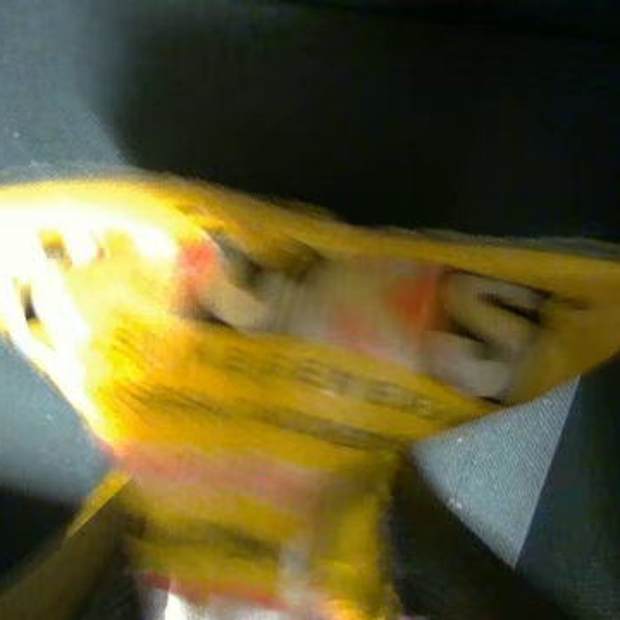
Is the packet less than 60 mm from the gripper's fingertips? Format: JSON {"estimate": true}
